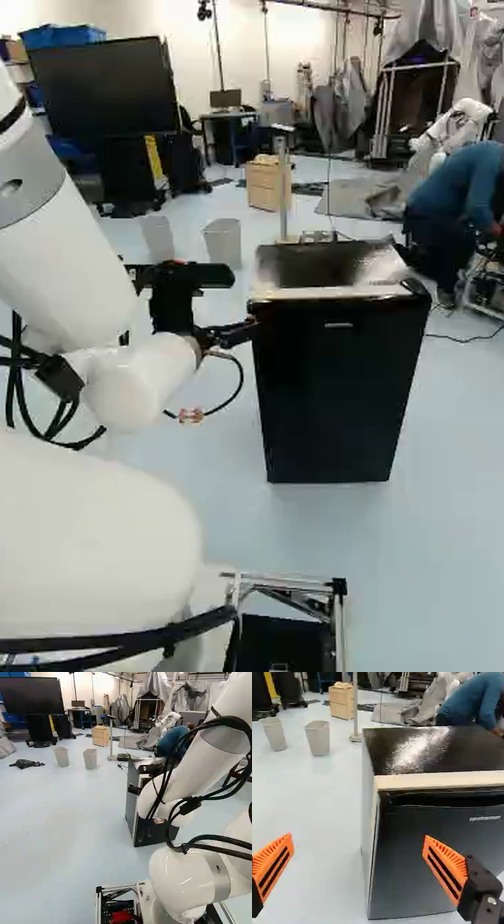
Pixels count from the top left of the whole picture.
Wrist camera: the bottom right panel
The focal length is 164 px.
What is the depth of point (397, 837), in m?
0.382
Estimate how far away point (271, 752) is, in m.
2.276
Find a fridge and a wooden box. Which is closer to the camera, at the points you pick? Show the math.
Fridge: pixel (408, 857), depth: about 44.3 cm
Wooden box: pixel (341, 701), depth: about 315.9 cm
Compare the depths: 44.3 < 315.9
Answer: fridge
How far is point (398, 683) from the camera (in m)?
5.141
